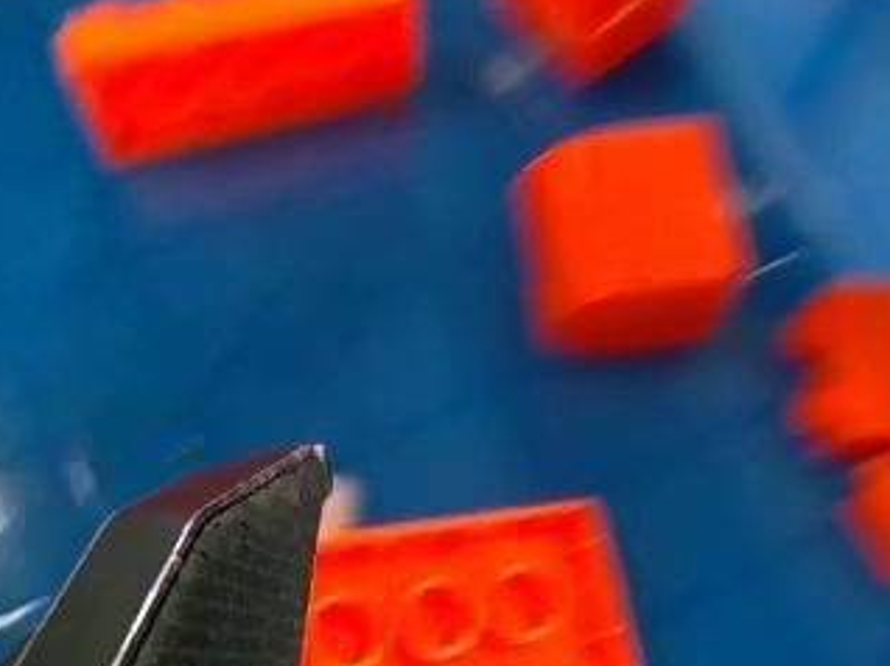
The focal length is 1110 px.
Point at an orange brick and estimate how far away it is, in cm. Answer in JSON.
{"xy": [200, 65], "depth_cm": 20.0}
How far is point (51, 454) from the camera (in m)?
0.191
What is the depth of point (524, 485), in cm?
19.9
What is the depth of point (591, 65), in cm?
22.5
